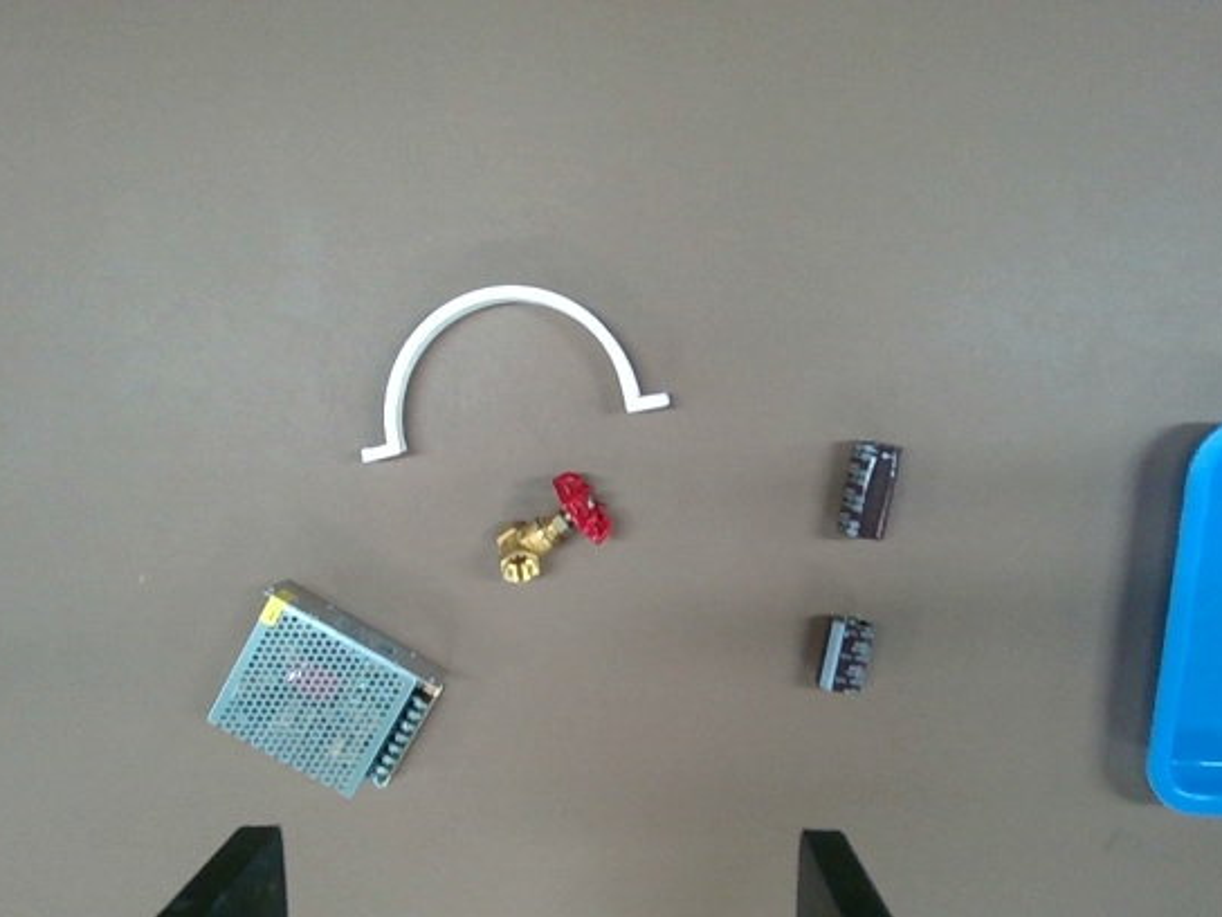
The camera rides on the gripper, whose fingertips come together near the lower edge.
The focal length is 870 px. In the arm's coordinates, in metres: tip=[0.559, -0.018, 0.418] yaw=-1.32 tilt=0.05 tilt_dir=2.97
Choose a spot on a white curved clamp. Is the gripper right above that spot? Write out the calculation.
White curved clamp: at (506, 293)
Spot straight below the gripper: (592, 559)
Gap right in the image ≈ -0.050 m
Gap up in the image ≈ 0.173 m
Image right, in the arm's axes = (cos(yaw), sin(yaw)) = (cos(-1.32), sin(-1.32)) = (0.248, -0.969)
Image up, in the arm's axes = (-sin(yaw), cos(yaw)) = (0.969, 0.248)
Move = gap right * image right + gap up * image up = -0.050 * (0.248, -0.969) + 0.173 * (0.969, 0.248) = (0.155, 0.091) m
New position = tip + move = (0.559, -0.018) + (0.155, 0.091) = (0.714, 0.073) m
Length of the move = sqrt(0.155^2 + 0.091^2) = 0.180 m
Lined up (within 0.02 m)? 0.180 >= 0.02, so no
